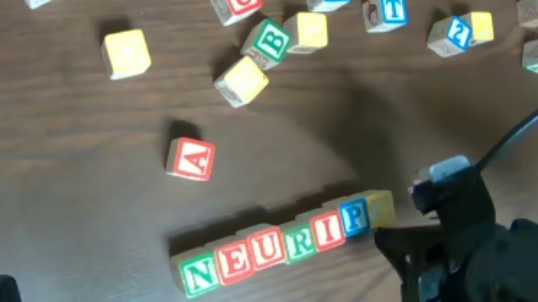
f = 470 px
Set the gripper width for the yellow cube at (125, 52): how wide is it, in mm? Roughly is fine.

32 mm

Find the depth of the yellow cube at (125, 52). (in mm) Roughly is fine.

365 mm

